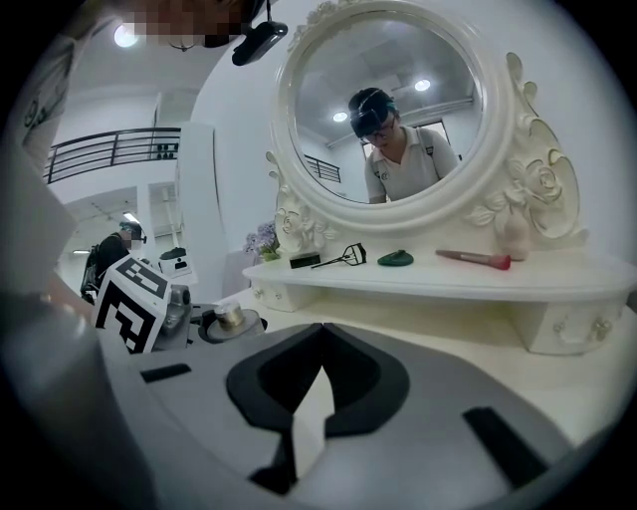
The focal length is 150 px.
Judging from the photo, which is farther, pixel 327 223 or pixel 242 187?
pixel 242 187

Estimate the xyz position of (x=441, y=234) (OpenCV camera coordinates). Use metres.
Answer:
(0.188, -0.025, 0.197)

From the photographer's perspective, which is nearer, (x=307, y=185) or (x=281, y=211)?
(x=307, y=185)

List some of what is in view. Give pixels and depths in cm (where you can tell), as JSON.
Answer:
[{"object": "eyelash curler", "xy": [343, 256], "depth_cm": 25.7}, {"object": "pink brush", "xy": [473, 260]}, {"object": "small container", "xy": [232, 318], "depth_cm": 14.5}, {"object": "raised shelf", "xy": [447, 284], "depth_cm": 12.5}]

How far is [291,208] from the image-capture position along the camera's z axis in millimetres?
384

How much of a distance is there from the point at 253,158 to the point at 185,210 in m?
0.652

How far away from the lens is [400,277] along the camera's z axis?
0.170 meters

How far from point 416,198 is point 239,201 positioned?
742 millimetres

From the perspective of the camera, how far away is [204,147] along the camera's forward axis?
809 mm

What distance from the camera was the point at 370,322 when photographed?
22.8 centimetres

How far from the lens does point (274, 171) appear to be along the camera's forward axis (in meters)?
0.384

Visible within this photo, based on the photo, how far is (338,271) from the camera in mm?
236

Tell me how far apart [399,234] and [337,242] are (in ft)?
0.423

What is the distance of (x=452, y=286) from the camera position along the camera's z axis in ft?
0.391

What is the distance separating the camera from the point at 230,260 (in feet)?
2.829

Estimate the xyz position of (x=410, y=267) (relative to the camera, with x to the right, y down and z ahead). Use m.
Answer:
(0.124, 0.023, 0.189)

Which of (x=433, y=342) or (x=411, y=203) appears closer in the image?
(x=433, y=342)

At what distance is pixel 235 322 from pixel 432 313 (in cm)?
28.1
